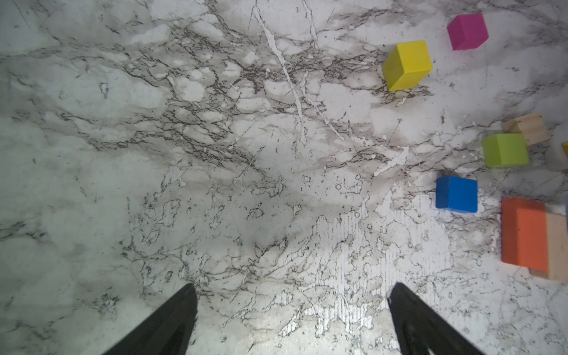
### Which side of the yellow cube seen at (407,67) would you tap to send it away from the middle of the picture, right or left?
Left.

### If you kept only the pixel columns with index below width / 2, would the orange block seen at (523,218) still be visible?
No.

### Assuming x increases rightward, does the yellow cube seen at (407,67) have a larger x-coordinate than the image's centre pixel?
Yes.

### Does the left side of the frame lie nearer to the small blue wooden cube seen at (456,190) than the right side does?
No.

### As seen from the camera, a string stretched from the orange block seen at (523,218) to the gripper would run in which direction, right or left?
Left.

